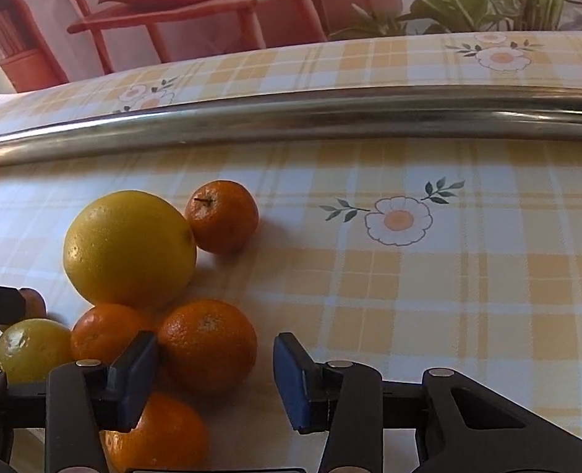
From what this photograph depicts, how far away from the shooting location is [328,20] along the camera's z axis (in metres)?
0.631

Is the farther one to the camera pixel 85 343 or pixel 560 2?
pixel 560 2

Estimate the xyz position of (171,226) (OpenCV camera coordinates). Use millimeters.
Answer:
(-50, -4, 190)

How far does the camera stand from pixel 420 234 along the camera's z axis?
8.08 inches

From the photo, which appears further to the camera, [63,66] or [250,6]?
[63,66]

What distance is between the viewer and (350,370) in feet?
0.315

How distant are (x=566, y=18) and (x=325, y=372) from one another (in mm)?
629

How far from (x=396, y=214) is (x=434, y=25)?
1.631 feet

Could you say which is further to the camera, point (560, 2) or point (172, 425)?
point (560, 2)

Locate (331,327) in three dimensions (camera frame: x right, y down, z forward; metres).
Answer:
(0.017, 0.037, 0.186)

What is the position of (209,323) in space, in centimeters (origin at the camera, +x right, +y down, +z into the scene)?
(-2.5, 2.7, 14.2)

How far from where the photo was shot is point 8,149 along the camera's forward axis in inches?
12.99

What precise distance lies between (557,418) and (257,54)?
34.5 cm

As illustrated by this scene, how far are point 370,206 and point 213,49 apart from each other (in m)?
0.594

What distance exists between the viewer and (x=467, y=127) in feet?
0.740

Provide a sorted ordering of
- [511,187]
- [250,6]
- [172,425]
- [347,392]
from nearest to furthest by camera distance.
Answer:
[347,392], [172,425], [511,187], [250,6]

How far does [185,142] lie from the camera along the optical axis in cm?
28.0

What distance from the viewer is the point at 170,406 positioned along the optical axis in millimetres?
145

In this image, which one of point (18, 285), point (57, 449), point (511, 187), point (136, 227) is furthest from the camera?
point (18, 285)

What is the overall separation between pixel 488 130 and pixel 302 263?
121 mm

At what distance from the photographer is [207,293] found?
0.692ft

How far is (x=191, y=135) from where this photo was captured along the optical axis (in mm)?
275

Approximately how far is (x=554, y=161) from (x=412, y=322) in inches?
4.68
